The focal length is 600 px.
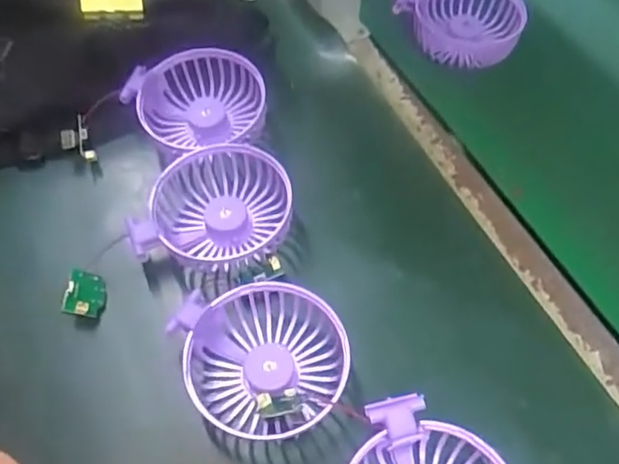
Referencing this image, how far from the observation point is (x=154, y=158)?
17.21 inches

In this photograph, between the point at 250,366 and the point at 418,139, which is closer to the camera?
the point at 250,366

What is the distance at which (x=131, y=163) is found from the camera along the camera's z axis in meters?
0.436

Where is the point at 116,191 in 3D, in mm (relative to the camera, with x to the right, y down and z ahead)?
(-136, -28, 426)

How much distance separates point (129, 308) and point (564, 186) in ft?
2.415

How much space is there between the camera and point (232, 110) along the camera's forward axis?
448 mm

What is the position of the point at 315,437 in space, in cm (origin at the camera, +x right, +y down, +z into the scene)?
(0.4, 11.7, 33.5)

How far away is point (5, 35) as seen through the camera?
1.459 ft

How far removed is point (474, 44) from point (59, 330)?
14.61 inches

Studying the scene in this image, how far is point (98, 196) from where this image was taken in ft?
1.398

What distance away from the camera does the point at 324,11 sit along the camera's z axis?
1.644ft

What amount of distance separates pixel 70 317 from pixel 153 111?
16.0cm

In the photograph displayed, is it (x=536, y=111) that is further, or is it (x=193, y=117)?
(x=536, y=111)

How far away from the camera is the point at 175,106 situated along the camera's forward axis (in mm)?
446

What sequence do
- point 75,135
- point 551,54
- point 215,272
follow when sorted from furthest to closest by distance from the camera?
point 551,54 → point 75,135 → point 215,272

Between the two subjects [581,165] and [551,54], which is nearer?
[551,54]

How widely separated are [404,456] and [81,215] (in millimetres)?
267

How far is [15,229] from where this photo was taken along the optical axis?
410mm

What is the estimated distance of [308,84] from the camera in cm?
47.2

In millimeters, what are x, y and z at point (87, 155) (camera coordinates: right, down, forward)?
(-156, -53, 425)

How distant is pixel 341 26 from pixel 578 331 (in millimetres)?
313

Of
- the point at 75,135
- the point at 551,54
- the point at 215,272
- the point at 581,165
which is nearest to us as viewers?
the point at 215,272

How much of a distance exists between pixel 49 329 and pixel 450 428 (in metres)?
0.244
